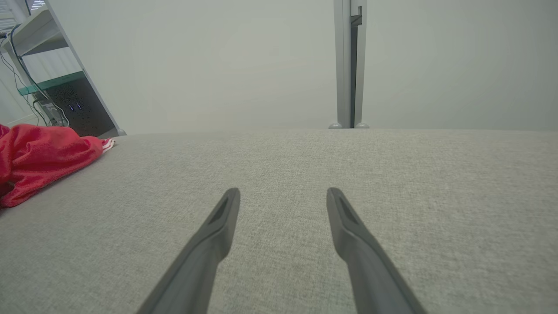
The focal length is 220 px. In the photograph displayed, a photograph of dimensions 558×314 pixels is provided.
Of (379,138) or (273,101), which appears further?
(273,101)

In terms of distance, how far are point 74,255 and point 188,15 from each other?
643 mm

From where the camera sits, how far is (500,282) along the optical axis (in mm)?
97

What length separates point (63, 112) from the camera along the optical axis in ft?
4.872

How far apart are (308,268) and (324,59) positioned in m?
0.538

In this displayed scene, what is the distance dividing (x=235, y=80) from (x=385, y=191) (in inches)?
23.46

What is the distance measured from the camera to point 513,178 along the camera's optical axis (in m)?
0.156

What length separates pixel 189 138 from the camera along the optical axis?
0.363 metres

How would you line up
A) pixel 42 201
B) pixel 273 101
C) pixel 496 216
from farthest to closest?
pixel 273 101, pixel 42 201, pixel 496 216

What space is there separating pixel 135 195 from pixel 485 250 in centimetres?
27.9

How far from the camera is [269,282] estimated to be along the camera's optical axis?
0.384 feet

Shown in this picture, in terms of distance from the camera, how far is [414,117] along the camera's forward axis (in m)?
0.535

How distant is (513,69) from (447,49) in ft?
0.443

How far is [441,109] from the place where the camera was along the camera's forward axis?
50.1cm

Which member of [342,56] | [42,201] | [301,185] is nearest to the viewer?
[301,185]

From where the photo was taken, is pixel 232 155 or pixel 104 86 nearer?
pixel 232 155

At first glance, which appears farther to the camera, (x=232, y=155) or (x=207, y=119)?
(x=207, y=119)

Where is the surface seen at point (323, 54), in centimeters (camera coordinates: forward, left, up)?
(52.4, -10.7, 29.1)

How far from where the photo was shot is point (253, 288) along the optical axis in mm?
116

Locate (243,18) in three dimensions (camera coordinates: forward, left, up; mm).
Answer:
(532, 91, 389)

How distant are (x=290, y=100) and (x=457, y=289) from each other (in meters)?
0.588

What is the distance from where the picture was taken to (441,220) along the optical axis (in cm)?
13.3

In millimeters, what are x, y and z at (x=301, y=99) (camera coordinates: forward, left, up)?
(608, -62, 211)
